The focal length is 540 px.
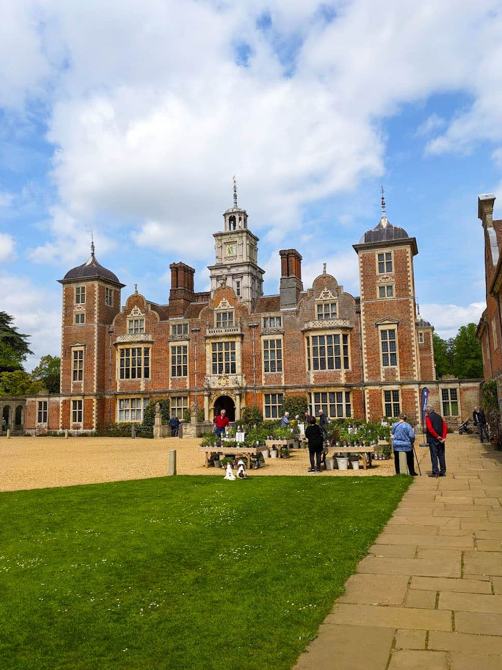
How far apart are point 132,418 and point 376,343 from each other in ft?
60.7

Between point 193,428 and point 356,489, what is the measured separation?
23.2m

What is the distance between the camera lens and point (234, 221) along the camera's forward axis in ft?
191

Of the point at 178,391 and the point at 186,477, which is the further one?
the point at 178,391

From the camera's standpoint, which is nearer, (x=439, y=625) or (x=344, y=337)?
(x=439, y=625)

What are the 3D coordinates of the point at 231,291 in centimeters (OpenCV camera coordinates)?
(-136, -313, 3880)

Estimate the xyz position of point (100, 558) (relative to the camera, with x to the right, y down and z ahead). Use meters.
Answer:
(-1.86, 2.76, 6.73)

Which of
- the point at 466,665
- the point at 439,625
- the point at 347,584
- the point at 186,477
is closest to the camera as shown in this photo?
the point at 466,665

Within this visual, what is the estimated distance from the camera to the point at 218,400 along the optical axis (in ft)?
125

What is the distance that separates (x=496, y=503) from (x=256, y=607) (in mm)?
6352

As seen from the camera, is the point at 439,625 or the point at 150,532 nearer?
the point at 439,625

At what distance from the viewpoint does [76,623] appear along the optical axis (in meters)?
4.75

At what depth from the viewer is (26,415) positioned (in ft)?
141

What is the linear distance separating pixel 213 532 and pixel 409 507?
12.0 ft

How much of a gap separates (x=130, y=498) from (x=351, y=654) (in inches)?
310

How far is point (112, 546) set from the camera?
7259mm

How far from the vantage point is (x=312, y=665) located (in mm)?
3821

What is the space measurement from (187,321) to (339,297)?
11.2m

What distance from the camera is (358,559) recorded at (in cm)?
639

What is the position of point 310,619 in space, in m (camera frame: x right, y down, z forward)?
(0.51, 2.41, 4.62)

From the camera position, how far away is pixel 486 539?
284 inches

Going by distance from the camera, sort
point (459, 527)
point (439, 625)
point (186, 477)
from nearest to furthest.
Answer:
1. point (439, 625)
2. point (459, 527)
3. point (186, 477)

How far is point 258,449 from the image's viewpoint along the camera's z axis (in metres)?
16.8
